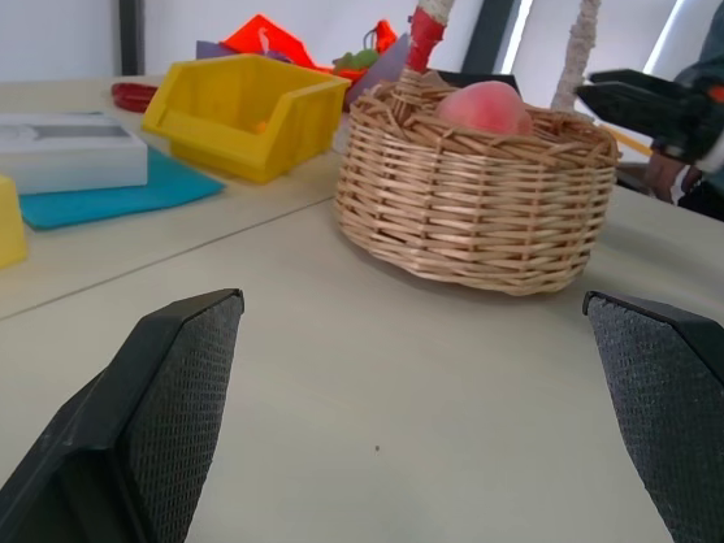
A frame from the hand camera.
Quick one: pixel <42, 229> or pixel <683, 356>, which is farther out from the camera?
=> pixel <42, 229>
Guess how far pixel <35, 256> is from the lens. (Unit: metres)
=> 0.297
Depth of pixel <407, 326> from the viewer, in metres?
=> 0.292
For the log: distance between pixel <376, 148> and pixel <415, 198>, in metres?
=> 0.042
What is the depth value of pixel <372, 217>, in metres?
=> 0.339
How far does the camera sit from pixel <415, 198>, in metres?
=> 0.316
